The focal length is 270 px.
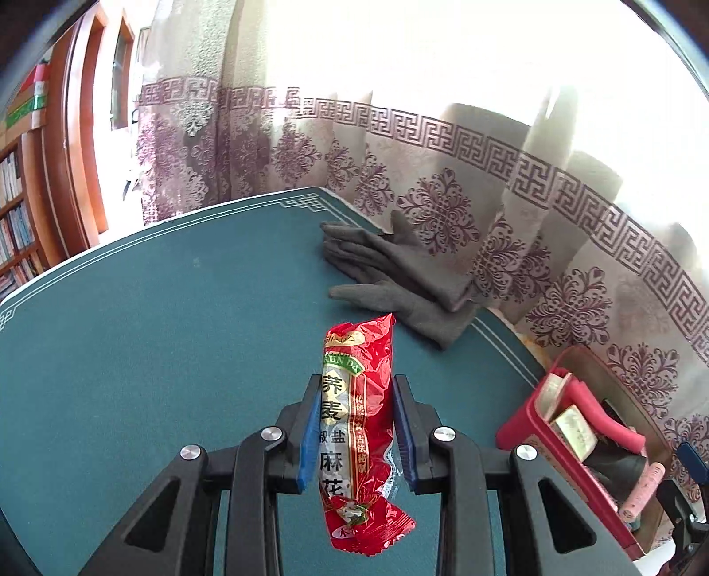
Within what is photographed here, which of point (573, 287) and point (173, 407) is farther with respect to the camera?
point (573, 287)

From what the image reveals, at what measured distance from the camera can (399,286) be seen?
1.024 ft

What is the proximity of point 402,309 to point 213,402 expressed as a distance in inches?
8.36

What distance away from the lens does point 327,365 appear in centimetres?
11.4

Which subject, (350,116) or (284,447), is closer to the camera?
(284,447)

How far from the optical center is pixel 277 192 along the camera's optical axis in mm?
493

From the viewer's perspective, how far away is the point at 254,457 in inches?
2.55

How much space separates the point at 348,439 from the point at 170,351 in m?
0.223

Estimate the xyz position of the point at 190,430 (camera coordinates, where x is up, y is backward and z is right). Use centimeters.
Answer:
(-9.7, -17.8, -13.9)

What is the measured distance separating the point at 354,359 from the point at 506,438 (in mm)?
188

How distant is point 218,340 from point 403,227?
271 mm

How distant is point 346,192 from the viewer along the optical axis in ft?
1.690

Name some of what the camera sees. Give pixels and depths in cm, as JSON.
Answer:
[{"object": "green table", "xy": [155, 332], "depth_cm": 23.0}, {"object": "red snack packet", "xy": [359, 425], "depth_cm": 9.9}, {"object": "red box", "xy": [540, 425], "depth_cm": 17.1}]

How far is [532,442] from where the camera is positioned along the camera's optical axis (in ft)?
0.580

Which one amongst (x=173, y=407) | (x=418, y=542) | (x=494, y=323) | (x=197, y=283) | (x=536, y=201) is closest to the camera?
(x=418, y=542)

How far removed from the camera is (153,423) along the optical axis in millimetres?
170

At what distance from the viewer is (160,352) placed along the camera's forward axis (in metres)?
0.217

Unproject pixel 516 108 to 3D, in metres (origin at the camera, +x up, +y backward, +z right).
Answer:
(0.248, -0.221, 0.192)
